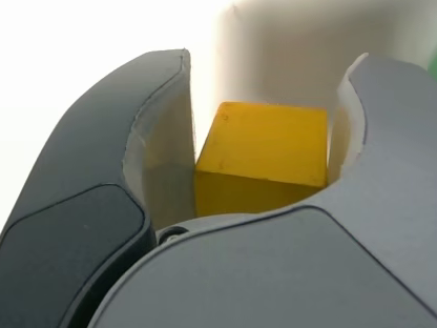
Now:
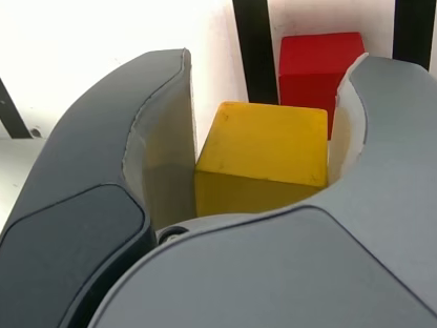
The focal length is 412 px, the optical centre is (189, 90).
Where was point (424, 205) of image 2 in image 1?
on the gripper
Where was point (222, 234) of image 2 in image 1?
on the gripper
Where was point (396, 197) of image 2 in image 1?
on the gripper
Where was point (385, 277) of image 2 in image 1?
on the gripper
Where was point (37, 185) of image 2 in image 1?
on the gripper
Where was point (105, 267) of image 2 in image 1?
on the gripper
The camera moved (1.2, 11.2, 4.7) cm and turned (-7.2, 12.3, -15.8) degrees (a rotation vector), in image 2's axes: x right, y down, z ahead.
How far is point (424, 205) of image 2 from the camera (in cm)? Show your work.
In image 1: it moves with the camera, so can't triangulate
Depth ≈ 6.2 cm
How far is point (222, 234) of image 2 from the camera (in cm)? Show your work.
In image 1: it moves with the camera, so can't triangulate
Depth ≈ 6.1 cm
